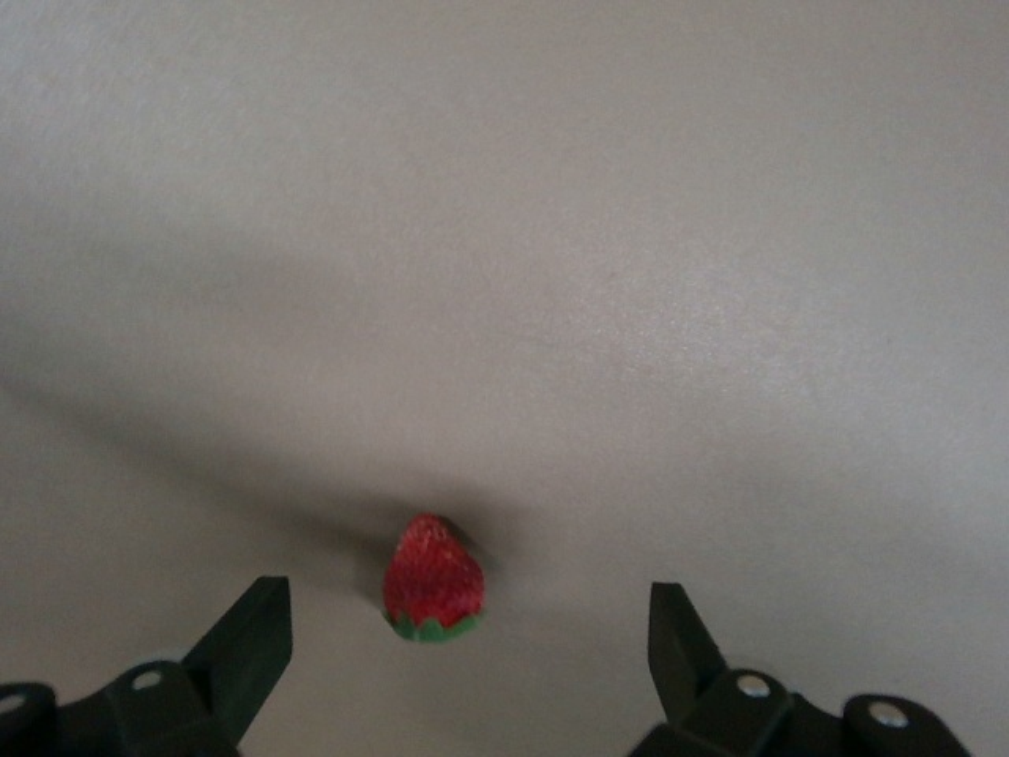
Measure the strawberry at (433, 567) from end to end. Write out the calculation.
True size: about 3.7 cm
Edges: (433, 514), (433, 641)
Size in the image = 641 - 514 = 127 px
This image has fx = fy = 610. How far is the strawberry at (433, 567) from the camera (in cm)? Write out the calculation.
Distance from the camera = focal length * true size / size in the image = 610 * 3.7 / 127 = 17.8 cm
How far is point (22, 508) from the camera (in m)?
0.177
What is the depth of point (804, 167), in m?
0.204
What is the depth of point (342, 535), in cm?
19.4
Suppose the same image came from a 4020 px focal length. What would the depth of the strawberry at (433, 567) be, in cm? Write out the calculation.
Distance from the camera = focal length * true size / size in the image = 4020 * 3.7 / 127 = 117.1 cm
